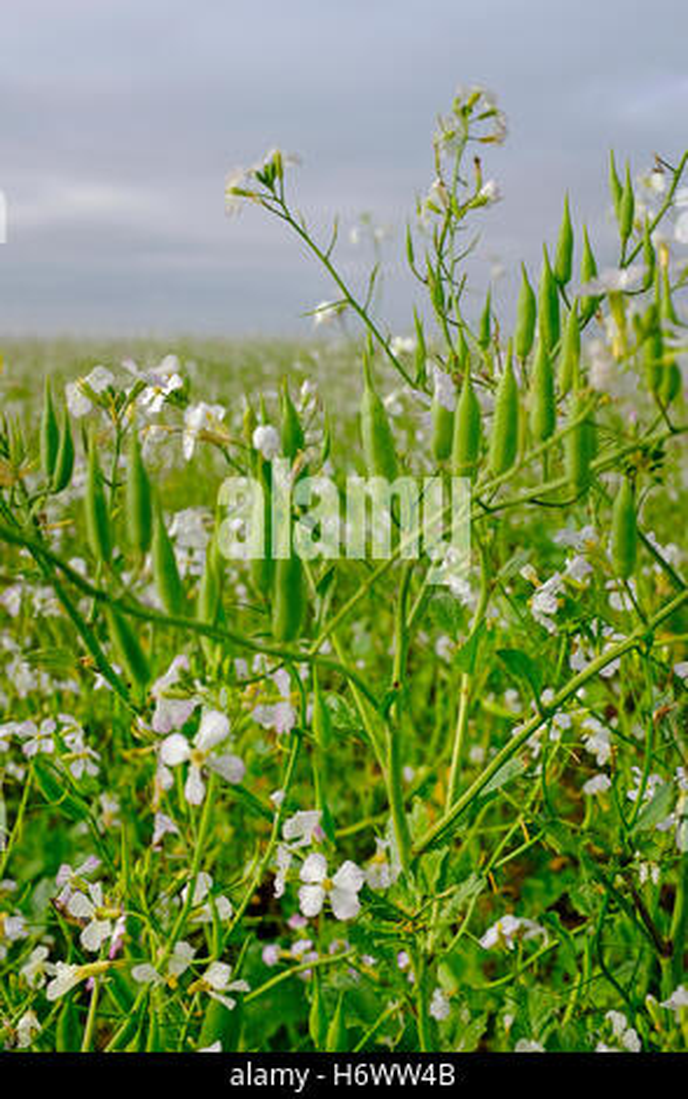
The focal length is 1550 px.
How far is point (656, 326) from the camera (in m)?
0.419
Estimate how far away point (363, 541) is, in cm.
47.7
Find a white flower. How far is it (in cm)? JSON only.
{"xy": [202, 756], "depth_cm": 45.9}
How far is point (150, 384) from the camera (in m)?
0.532
